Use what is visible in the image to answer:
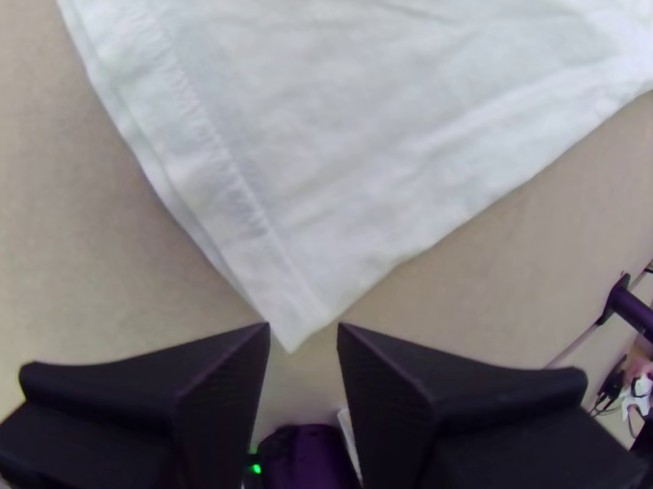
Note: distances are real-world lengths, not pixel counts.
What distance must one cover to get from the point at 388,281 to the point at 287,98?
3.44 inches

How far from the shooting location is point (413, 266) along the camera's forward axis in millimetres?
146

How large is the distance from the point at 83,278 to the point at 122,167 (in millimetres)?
49

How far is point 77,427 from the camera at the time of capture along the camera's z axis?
1.31 inches

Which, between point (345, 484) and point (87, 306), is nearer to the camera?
point (87, 306)

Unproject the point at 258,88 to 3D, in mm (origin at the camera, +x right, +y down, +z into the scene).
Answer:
(-21, -51, 97)

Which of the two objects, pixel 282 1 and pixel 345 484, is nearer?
pixel 282 1

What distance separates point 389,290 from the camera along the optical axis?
14.8cm

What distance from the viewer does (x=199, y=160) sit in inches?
4.00

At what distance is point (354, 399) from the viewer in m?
0.090

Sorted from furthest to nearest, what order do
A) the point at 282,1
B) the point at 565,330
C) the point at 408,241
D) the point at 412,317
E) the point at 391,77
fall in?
1. the point at 565,330
2. the point at 412,317
3. the point at 408,241
4. the point at 391,77
5. the point at 282,1

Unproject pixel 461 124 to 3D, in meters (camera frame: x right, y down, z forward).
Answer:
(0.056, -0.049, 0.123)

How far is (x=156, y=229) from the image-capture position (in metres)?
0.106

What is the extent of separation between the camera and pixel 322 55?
0.098 meters

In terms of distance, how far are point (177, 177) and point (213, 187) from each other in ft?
0.042

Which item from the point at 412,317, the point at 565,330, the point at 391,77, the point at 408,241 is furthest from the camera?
the point at 565,330

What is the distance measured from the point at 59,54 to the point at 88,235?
0.068m

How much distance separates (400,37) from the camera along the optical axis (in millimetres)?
102

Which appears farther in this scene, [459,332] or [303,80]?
[459,332]

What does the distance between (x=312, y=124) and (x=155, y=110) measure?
53mm

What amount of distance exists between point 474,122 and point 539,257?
0.105 meters

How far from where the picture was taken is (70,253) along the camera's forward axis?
99 mm

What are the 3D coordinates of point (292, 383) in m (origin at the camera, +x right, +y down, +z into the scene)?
(-0.016, 0.071, 0.158)
